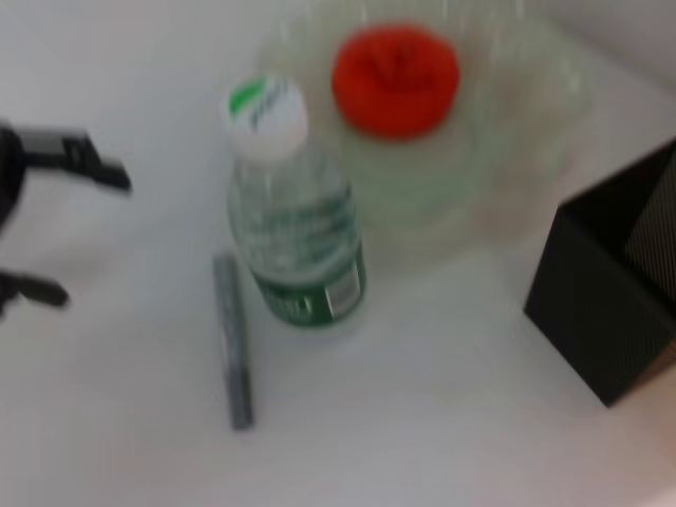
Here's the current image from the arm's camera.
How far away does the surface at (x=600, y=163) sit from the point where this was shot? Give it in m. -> Around 0.395 meters.
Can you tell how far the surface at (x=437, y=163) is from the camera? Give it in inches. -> Roughly 15.8 inches from the viewpoint.
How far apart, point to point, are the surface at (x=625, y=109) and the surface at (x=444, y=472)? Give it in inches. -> I get 10.2 inches.
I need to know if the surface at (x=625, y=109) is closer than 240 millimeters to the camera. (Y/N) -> N.
